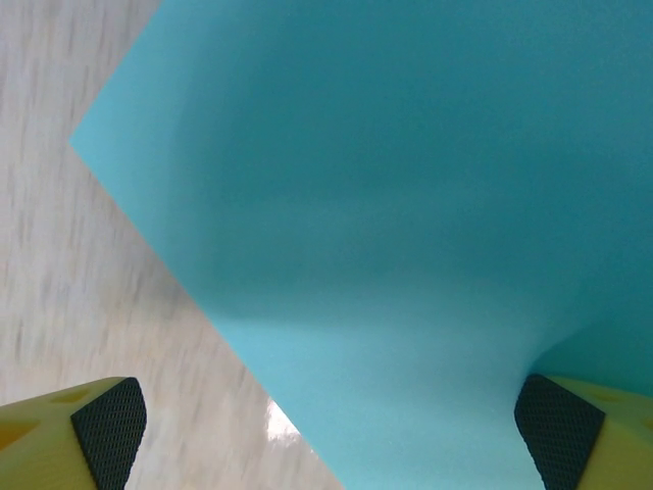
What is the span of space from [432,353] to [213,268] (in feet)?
0.203

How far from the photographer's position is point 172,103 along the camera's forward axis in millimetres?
105

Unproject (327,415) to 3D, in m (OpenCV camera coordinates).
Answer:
(0.000, 0.045, 0.109)

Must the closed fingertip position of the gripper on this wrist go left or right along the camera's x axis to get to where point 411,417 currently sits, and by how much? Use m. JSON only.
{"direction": "right", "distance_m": 0.020}

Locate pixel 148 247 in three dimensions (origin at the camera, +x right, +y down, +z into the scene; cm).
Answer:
(-5.3, 0.0, 11.7)

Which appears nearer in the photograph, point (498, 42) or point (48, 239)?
point (498, 42)

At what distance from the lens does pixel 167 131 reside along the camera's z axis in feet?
0.351

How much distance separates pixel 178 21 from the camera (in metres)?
0.100

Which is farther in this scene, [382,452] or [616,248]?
[382,452]

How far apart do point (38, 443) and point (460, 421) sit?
0.283ft

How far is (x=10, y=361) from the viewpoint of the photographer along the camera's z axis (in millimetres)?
146

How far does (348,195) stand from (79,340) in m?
0.106

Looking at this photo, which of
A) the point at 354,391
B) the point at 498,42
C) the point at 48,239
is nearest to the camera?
the point at 498,42

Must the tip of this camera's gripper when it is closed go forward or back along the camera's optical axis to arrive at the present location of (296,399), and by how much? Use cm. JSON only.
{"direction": "forward", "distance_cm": 1.8}

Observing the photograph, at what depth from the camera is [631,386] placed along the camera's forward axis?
8.5 centimetres

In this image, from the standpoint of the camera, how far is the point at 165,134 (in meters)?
0.107

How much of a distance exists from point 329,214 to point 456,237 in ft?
0.098

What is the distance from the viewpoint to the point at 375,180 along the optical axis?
92mm

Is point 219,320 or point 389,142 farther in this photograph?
point 219,320

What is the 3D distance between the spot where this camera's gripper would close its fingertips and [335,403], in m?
0.016

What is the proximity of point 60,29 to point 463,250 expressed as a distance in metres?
0.126

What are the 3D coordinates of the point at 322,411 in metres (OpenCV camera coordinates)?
(-0.001, 0.044, 0.109)

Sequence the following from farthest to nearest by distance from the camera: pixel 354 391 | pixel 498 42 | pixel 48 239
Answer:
1. pixel 48 239
2. pixel 354 391
3. pixel 498 42

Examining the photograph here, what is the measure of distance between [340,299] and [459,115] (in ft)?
0.166

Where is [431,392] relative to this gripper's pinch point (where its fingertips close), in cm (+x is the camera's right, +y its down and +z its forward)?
(2.4, 0.1, 0.5)

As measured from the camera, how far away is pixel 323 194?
0.096 m

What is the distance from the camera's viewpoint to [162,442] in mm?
130
